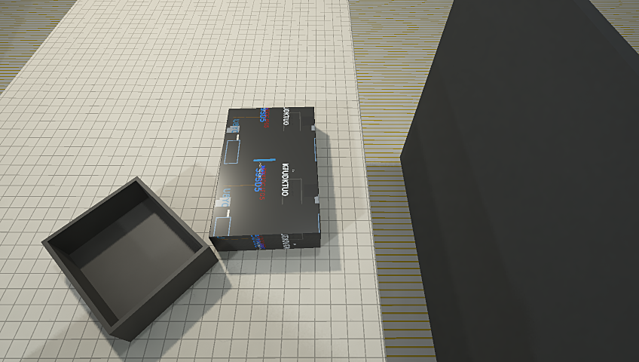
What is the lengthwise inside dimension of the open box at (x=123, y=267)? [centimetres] 12.4
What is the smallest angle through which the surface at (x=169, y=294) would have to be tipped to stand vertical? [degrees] 0
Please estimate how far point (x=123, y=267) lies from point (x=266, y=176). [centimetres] 18.3
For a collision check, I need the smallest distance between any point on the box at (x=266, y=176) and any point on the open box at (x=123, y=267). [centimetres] 0.6
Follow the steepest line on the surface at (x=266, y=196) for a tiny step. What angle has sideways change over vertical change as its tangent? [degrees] 90
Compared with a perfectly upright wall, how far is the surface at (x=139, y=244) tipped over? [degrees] 90
